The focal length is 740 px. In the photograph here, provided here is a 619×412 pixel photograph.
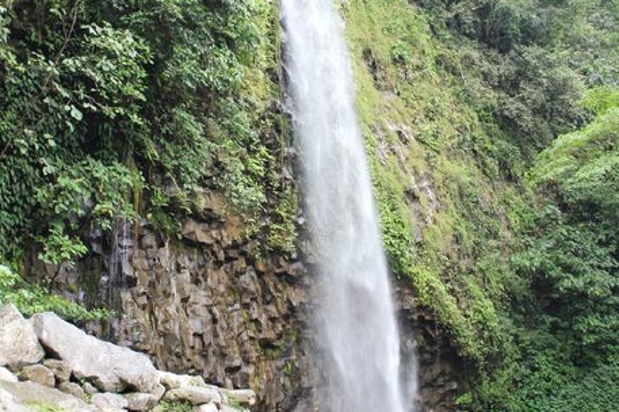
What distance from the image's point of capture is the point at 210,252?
9399 millimetres

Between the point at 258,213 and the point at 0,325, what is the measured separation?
608 centimetres

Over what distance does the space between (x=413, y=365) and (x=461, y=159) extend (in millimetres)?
5115

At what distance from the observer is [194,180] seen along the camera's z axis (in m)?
9.02

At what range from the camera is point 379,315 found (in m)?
11.5

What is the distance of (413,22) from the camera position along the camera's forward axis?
56.7ft

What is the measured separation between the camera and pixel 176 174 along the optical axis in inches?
355

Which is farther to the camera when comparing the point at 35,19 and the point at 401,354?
the point at 401,354

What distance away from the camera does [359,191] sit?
39.6 feet

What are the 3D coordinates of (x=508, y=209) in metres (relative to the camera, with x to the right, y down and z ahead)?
(4.25, 0.07, 16.19)

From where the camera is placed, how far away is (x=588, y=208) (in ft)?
54.8

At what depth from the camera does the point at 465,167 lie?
616 inches

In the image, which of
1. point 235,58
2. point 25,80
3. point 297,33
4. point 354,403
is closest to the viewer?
point 25,80

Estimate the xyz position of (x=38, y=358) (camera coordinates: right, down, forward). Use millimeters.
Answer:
(-1538, 865, 4138)

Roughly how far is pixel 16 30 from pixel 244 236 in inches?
149

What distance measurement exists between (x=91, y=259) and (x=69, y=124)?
1.59 m

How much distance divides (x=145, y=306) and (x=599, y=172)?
846 centimetres

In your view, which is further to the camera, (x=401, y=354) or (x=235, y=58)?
(x=401, y=354)

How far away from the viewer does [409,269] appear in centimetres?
1217

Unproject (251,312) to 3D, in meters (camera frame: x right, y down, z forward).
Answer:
(-0.77, 1.40, 9.79)

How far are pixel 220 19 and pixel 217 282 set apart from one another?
10.7ft

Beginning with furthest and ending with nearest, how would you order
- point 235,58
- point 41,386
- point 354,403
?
point 354,403 → point 235,58 → point 41,386
